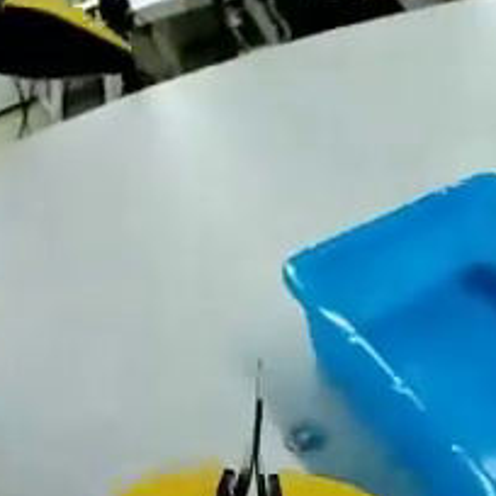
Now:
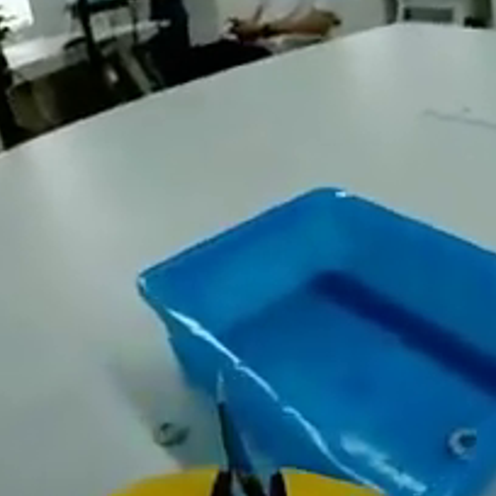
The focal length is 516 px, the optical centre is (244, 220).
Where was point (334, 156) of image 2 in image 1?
[477, 128]
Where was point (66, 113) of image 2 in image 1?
[190, 57]
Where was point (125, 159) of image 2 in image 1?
[257, 112]
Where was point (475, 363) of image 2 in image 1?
out of view
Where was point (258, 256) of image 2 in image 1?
[415, 245]
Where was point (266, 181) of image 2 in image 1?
[411, 150]
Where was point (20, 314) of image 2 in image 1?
[141, 280]
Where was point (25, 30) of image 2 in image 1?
out of view
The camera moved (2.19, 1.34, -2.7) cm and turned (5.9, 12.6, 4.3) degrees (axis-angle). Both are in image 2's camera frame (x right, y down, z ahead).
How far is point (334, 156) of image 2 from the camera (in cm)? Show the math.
Same point in image 1: (477, 128)
Lens distortion: too large to triangulate
Depth by eye: about 46.1 cm
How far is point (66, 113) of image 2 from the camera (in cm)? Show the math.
Same point in image 1: (190, 57)
Lens distortion: too large to triangulate
Depth by eye: about 258.8 cm
